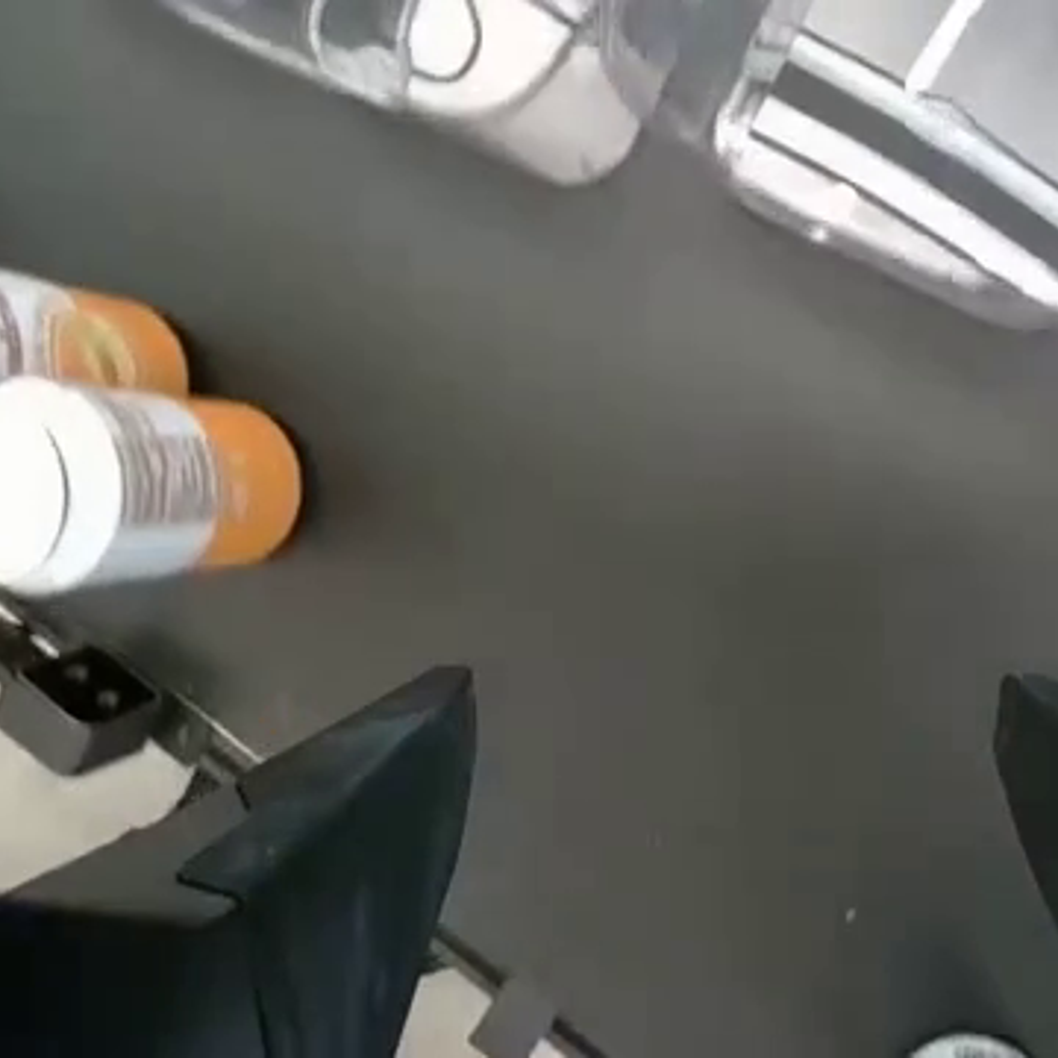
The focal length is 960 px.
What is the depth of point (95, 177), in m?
0.412
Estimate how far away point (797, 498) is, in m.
0.355
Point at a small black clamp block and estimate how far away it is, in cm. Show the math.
Pixel: (74, 706)
Edge pixels: (12, 735), (76, 647)
Apparent size = sqrt((76 - 12)**2 + (735 - 647)**2) = 109 px
Actual size ~ 4.2 cm
Distance = focal length * actual size / apparent size = 960 * 4.2 / 109 = 37.0 cm
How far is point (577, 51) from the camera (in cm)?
25.9
